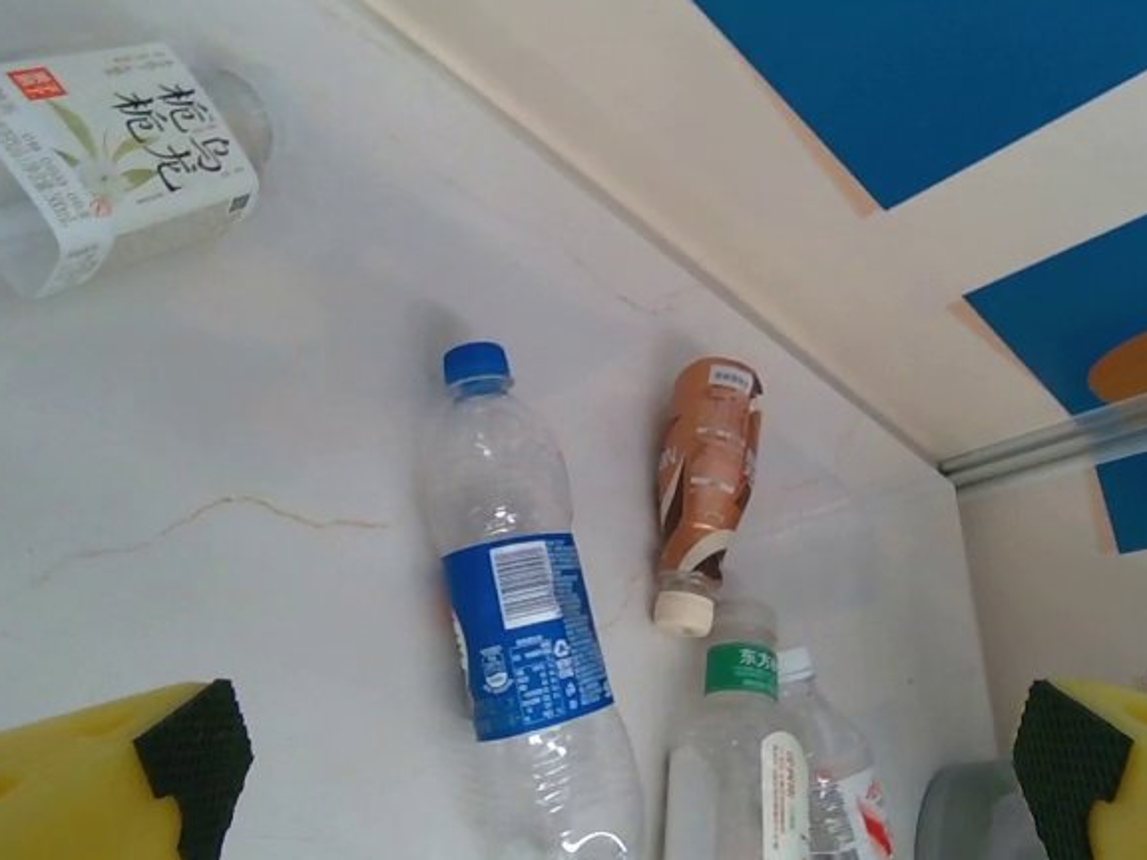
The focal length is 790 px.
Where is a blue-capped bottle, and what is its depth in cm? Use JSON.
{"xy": [560, 793], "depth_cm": 30.3}
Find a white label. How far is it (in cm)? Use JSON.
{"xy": [114, 140], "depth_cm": 25.8}
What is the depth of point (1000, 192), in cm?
55.1
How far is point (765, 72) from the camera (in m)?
0.48
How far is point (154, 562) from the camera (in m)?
0.27
